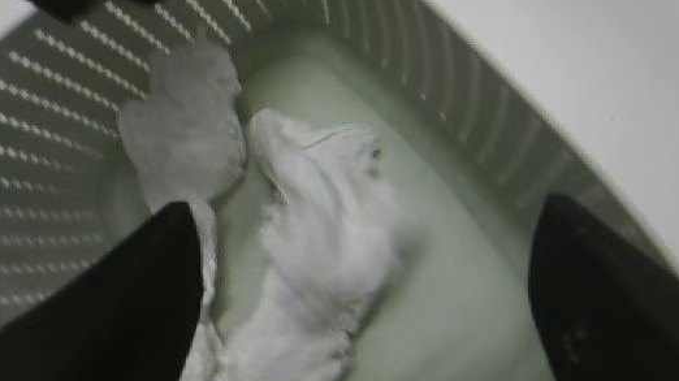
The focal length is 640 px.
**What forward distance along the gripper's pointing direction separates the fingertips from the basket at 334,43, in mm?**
207 mm.

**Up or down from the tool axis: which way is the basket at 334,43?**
Down.

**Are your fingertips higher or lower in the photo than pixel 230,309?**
Higher.

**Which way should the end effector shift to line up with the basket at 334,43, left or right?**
Left.

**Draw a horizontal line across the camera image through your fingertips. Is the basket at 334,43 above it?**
Yes.

